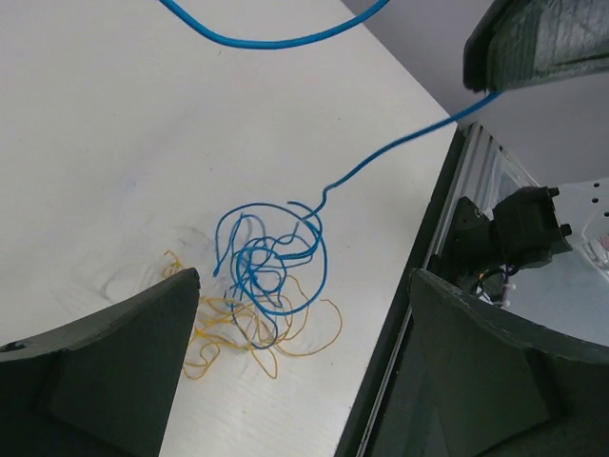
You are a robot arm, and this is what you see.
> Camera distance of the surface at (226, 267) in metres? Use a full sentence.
The z-distance from the camera to the surface at (226, 267) is 0.355 m.
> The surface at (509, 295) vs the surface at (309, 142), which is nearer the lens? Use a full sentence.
Looking at the surface at (509, 295) and the surface at (309, 142), the camera sits closer to the surface at (309, 142).
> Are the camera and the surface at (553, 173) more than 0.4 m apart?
yes
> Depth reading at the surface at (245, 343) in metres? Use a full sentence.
Relative to the camera, the surface at (245, 343) sits at a depth of 0.340 m.
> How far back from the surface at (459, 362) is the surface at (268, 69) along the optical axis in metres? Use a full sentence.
The depth gap between the surface at (459, 362) and the farther surface at (268, 69) is 0.371 m.
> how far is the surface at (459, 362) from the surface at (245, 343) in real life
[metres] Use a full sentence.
A straight line from the surface at (245, 343) to the surface at (459, 362) would be 0.266 m long.
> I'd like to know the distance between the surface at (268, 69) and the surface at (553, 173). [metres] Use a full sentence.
The distance from the surface at (268, 69) to the surface at (553, 173) is 0.598 m.
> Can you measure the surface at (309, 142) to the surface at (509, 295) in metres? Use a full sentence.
The surface at (309, 142) and the surface at (509, 295) are 0.393 m apart.
